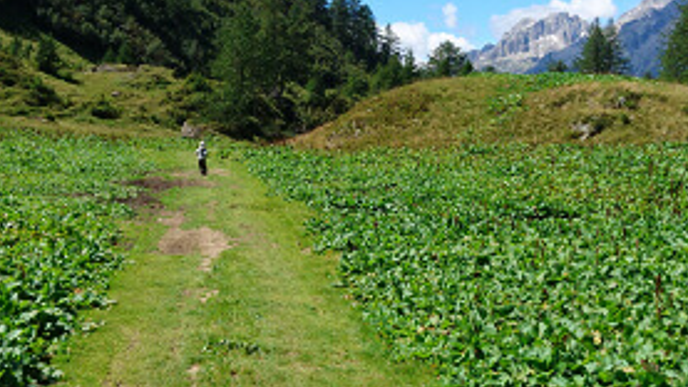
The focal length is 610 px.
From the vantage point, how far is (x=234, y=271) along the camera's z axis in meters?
18.3

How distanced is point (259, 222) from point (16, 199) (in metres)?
9.56

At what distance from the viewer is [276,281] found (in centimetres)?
1774

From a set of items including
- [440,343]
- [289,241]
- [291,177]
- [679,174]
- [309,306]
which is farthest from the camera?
[291,177]

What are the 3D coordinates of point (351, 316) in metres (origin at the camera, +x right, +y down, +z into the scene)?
(0.10, 2.94, 15.22)

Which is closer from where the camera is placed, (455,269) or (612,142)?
(455,269)

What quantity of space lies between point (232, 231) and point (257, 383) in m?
12.3

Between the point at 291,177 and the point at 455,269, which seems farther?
the point at 291,177

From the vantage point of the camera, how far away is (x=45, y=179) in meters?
30.0

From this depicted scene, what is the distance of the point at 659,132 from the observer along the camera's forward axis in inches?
1654

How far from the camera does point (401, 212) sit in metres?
24.3

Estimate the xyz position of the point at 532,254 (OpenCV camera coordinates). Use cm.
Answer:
(508, 159, 1742)

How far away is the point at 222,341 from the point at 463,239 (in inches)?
353

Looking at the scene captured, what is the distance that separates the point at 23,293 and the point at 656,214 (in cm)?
1969

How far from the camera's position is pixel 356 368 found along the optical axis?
40.6 ft

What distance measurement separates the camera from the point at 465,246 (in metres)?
18.4

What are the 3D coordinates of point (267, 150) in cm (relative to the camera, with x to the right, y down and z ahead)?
(-763, -430, 5797)

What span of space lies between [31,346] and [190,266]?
24.4ft

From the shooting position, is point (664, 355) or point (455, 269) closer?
point (664, 355)

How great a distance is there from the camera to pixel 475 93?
56.3m

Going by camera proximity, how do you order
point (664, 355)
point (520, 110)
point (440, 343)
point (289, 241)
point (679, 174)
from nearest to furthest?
point (664, 355)
point (440, 343)
point (289, 241)
point (679, 174)
point (520, 110)

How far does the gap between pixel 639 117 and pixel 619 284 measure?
34.1 m

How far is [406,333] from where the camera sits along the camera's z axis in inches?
534
